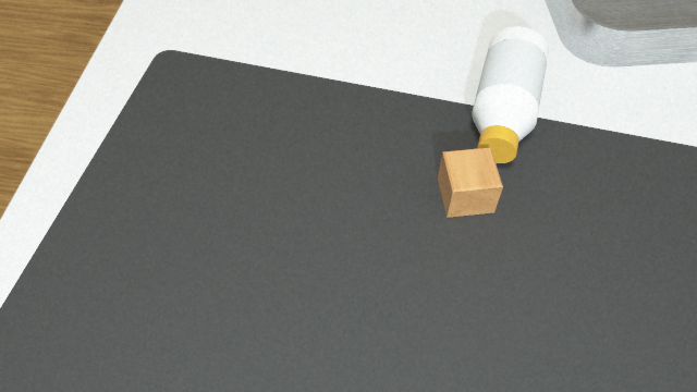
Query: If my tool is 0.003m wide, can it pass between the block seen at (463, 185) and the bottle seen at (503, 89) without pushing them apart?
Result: yes
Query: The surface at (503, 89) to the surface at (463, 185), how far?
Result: 0.090m
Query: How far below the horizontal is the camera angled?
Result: 56 degrees
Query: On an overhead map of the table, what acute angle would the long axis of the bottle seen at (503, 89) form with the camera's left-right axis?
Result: 73 degrees
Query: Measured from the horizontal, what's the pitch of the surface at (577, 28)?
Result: 90 degrees
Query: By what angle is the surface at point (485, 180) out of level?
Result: 1 degree
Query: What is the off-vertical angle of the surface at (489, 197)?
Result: 0 degrees
